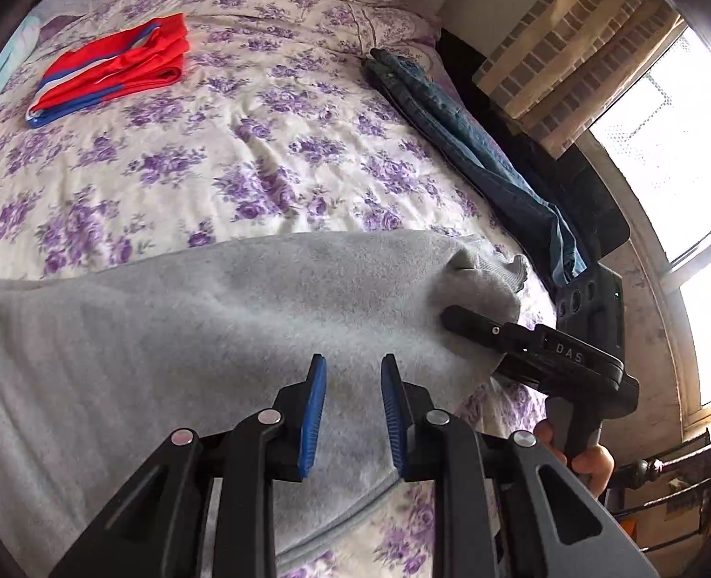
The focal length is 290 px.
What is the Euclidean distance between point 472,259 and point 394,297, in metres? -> Close to 0.075 m.
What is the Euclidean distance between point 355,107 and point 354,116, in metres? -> Close to 0.029 m.
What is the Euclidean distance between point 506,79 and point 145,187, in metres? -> Close to 0.690 m.
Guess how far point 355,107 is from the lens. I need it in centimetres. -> Point 355,107 sits about 34.2 cm away.
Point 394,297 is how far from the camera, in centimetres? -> I'd say 18.3 cm.
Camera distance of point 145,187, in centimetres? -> Looks like 16.3 cm.
